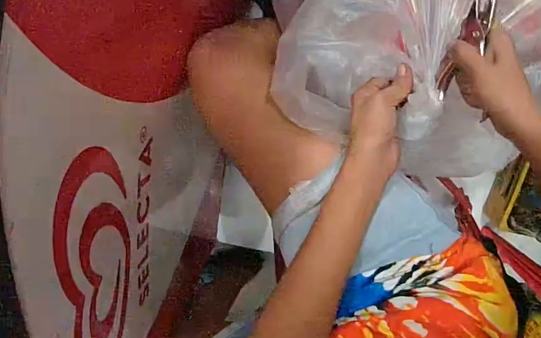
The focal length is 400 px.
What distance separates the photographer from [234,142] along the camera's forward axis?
0.432 meters

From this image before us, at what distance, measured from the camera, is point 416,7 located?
1.221ft

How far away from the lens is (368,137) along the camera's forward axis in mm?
343

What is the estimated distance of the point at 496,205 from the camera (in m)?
0.870

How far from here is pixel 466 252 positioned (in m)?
0.358

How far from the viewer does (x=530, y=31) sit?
0.352 meters

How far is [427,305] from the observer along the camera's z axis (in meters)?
0.323

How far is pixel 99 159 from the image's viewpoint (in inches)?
11.27

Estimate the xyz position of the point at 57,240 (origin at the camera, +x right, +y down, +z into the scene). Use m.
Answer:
(-0.149, 0.050, 0.242)

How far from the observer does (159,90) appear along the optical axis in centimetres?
47.4
